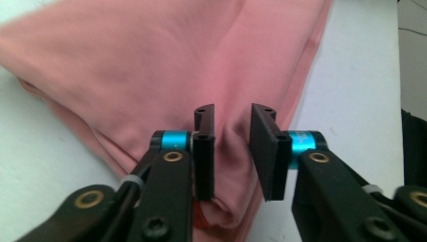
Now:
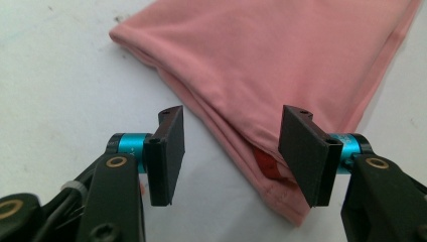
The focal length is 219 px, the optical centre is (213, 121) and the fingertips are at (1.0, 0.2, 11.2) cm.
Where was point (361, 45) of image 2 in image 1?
[280, 56]
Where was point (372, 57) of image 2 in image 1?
[292, 69]
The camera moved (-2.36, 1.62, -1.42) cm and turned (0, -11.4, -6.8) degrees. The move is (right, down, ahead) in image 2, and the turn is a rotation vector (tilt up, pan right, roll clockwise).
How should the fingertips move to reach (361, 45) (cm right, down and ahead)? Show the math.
Match in image 1: (280, 56)
Lens distortion: small
With the camera's turn undone = (280, 56) rotated by (0, 11.4, 6.8) degrees = (340, 62)
Shift in x = 340 - 361 = -21 px
Pixels from centre = 340 - 213 = 127 px
Depth = (focal length · move right - pixels from centre · move ahead) / shift = (219 · (-2.36) - 127 · (-1.42)) / (-21) = (-516.84 - (-180.34)) / (-21) = -336.5 / (-21) = 16.0 cm
Right of the camera = (x - centre x) · depth / focal length = (361 - 213) · 16.0 / 219 = 10.8 cm
Down from the camera = (y - centre y) · depth / focal length = (45 - 121) · 16.0 / 219 = -5.6 cm
Offset = (right, down, depth) - fingertips = (10.8, -5.6, 16.0) - (1.0, 0.2, 11.2) = (9.8, -5.8, 4.8) cm
Between the fingers? no
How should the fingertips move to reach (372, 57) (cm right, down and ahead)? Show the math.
Match in image 1: (292, 69)
Lens distortion: small
With the camera's turn undone = (292, 69) rotated by (0, 11.4, 6.8) degrees = (352, 77)
Shift in x = 352 - 372 = -20 px
Pixels from centre = 352 - 213 = 139 px
Depth = (focal length · move right - pixels from centre · move ahead) / shift = (219 · (-2.36) - 139 · (-1.42)) / (-20) = (-516.84 - (-197.38)) / (-20) = -319.46 / (-20) = 16.0 cm
Right of the camera = (x - centre x) · depth / focal length = (372 - 213) · 16.0 / 219 = 11.6 cm
Down from the camera = (y - centre y) · depth / focal length = (57 - 121) · 16.0 / 219 = -4.7 cm
Offset = (right, down, depth) - fingertips = (11.6, -4.7, 16.0) - (1.0, 0.2, 11.2) = (10.6, -4.9, 4.8) cm
Between the fingers? no
